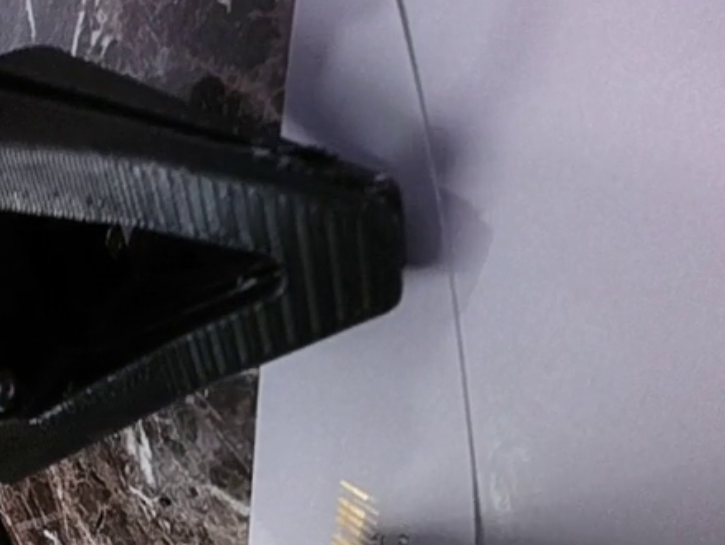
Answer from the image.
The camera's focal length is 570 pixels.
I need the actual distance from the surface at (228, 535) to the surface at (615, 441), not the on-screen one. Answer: approx 3.8 inches
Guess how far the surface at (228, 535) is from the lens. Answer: The camera is 4.9 inches from the surface at (228, 535).
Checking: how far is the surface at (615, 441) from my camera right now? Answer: 2.5 inches.
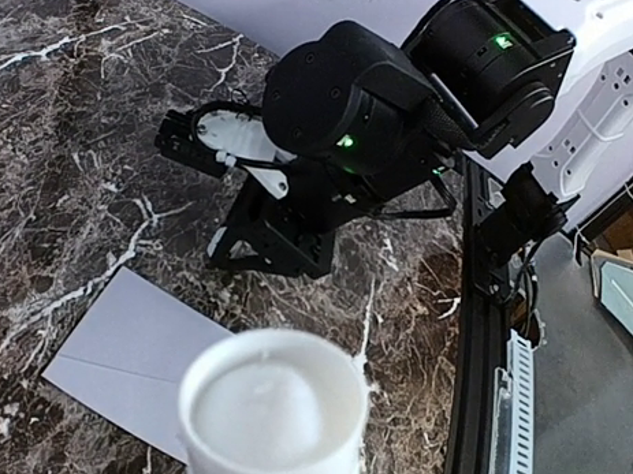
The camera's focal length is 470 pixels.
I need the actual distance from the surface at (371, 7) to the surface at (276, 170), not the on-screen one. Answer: approx 18.7 inches
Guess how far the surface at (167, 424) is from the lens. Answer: The camera is 11.2 inches from the surface at (167, 424).
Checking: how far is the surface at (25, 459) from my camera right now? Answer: 8.8 inches.
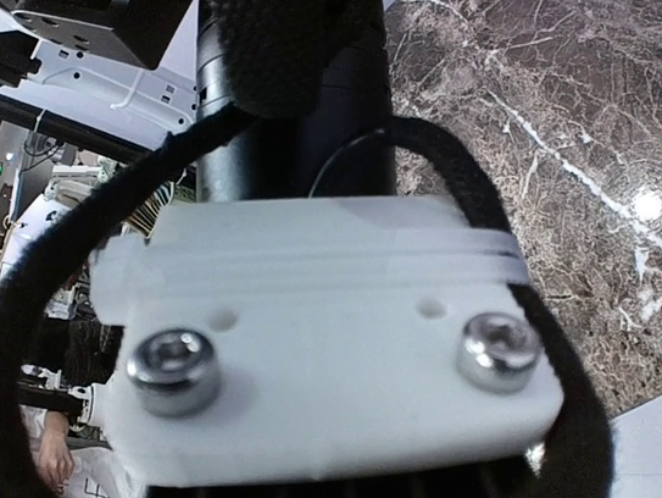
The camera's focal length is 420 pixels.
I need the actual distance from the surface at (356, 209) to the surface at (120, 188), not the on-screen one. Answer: approx 1.3 inches
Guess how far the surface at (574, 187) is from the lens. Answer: The camera is 9.8 inches from the surface at (574, 187).
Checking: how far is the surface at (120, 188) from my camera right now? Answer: 2.1 inches.
